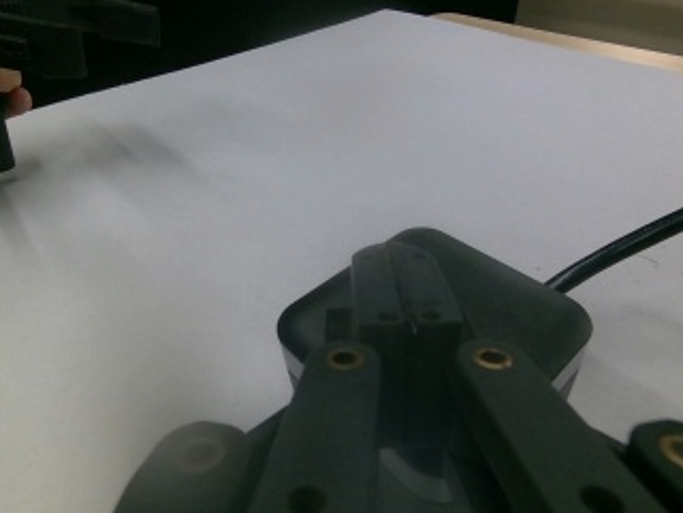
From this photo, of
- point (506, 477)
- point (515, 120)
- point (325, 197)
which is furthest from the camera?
point (515, 120)

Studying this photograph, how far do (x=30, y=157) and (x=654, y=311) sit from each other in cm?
40.2

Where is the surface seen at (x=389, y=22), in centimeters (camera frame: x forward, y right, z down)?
(51.5, 5.4, -26.1)

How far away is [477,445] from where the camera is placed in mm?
65

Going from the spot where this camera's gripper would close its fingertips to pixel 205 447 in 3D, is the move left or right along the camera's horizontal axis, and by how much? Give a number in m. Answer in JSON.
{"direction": "left", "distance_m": 0.027}

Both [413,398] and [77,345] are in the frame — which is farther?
[77,345]

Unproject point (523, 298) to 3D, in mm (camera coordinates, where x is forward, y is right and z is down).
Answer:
(92, 36, 8)

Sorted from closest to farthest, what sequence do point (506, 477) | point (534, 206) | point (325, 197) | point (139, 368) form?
point (506, 477)
point (139, 368)
point (534, 206)
point (325, 197)

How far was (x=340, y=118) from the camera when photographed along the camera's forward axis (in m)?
0.339

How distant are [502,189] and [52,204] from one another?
271 mm

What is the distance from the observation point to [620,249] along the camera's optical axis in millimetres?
154

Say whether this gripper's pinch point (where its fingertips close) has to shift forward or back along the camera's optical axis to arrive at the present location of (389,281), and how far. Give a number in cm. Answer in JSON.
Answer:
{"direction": "back", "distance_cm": 2.0}

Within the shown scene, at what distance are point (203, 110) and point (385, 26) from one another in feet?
0.793

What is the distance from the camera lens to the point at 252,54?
1.582 ft

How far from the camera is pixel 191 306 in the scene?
0.207m

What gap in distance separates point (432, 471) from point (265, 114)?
32.6 cm

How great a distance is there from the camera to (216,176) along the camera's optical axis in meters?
0.293

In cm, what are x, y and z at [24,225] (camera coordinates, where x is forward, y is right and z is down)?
(27.4, -18.6, -1.8)

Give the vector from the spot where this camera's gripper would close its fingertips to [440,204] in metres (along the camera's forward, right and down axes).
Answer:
(0.132, 0.042, -0.034)

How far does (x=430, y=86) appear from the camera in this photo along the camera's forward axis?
0.366 meters

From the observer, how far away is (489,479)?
61mm

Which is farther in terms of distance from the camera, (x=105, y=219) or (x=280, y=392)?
(x=105, y=219)

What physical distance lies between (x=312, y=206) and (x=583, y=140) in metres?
0.170

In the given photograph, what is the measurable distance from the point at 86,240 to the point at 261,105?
0.589 ft

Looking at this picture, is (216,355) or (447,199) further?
(447,199)

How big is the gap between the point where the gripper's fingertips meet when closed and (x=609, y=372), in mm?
101

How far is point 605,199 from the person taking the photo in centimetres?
23.2
